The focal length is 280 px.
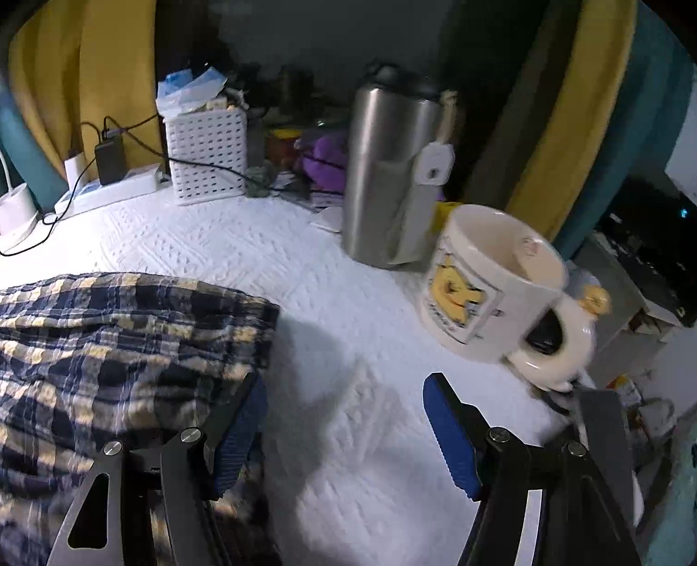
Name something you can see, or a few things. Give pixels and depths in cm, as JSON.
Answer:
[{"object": "bear mug", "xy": [491, 284], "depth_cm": 15.2}, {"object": "white-covered counter", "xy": [347, 358], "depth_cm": 17.9}]

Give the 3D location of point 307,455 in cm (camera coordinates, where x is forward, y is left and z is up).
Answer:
(12.8, 2.1, -9.0)

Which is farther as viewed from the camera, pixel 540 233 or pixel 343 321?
pixel 540 233

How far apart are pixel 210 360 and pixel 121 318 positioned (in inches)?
3.01

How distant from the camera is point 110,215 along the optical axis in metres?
0.273

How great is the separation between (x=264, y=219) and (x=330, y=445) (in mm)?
233

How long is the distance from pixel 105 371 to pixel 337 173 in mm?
279

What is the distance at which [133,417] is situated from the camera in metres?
0.094

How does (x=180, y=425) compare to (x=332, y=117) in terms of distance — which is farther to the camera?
(x=332, y=117)

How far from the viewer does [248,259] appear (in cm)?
23.8

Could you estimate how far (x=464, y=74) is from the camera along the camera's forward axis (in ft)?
1.266

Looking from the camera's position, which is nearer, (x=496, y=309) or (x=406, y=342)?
(x=496, y=309)

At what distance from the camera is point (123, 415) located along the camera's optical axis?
3.61 inches

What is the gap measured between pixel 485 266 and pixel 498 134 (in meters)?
0.448

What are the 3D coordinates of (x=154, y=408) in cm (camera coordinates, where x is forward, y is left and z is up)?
(10.1, 9.2, -5.7)

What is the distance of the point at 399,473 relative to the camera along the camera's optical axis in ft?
0.411

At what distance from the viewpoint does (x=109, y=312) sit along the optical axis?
0.141m

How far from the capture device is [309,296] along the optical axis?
0.704 ft
